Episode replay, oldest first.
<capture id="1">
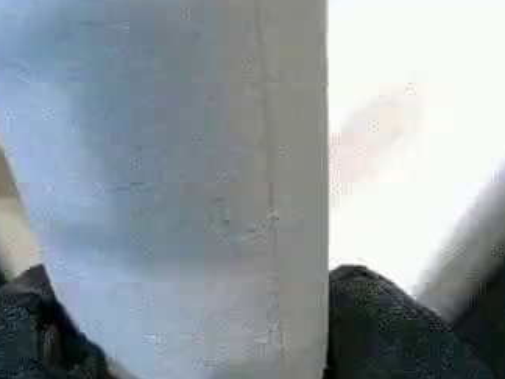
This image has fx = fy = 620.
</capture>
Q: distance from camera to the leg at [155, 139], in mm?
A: 69 millimetres
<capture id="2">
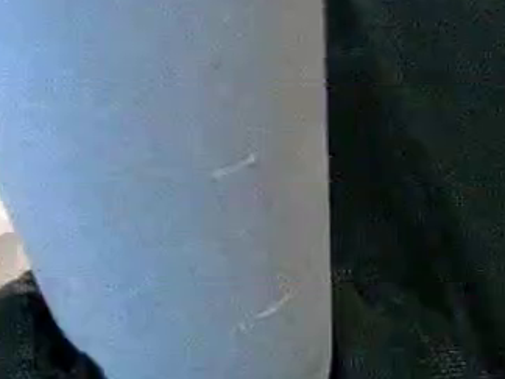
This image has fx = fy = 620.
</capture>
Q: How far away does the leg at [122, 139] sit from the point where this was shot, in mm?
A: 60 millimetres
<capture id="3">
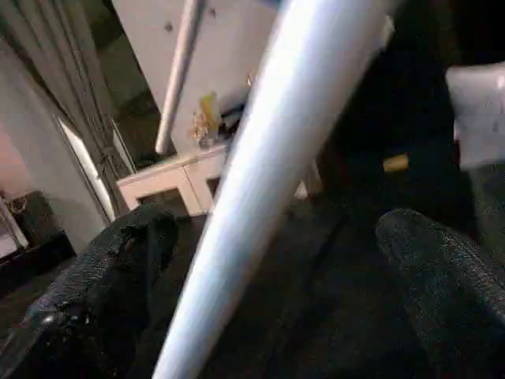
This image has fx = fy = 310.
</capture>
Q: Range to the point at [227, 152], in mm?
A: 743 millimetres
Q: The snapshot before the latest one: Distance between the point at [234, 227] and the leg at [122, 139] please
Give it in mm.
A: 16 millimetres
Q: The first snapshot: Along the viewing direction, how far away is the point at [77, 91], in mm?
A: 66 millimetres
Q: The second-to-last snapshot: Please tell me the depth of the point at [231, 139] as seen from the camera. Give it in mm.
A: 64 millimetres
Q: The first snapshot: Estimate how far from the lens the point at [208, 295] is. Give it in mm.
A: 79 millimetres
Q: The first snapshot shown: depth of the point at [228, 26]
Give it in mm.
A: 67 millimetres
